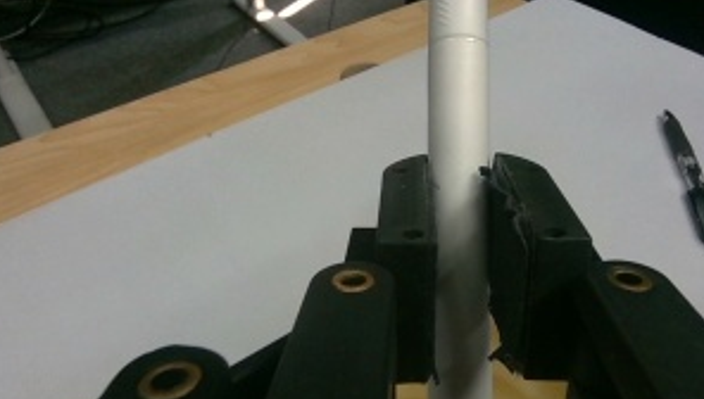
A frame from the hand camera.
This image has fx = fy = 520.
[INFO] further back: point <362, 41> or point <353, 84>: point <362, 41>
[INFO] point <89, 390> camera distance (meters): 0.231
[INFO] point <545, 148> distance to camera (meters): 0.343
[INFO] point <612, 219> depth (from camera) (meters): 0.297
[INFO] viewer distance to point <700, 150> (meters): 0.343
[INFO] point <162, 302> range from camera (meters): 0.261
